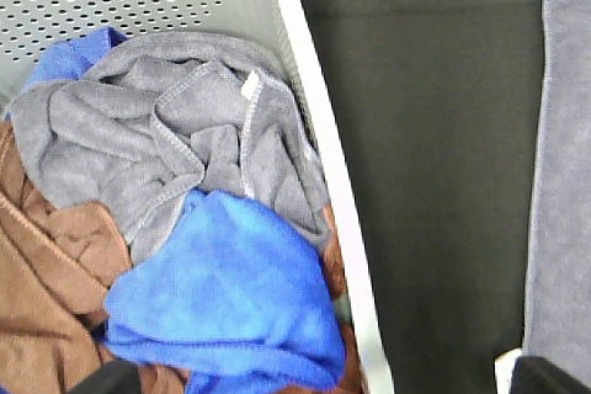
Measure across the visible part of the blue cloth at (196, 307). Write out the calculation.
True size ≈ 14.6 cm
Opposite edges: (107, 332), (321, 273)
Apparent size = √((321 − 107)² + (332 − 273)²) = 222 px
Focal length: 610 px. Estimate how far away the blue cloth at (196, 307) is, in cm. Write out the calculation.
Depth = focal length × true size / apparent size = 610 × 14.6 / 222 = 40.1 cm
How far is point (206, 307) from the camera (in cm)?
38.1
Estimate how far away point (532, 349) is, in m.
0.43
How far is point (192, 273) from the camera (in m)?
0.39
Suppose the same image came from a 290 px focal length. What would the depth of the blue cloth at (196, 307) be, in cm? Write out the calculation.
Depth = focal length × true size / apparent size = 290 × 14.6 / 222 = 19.1 cm
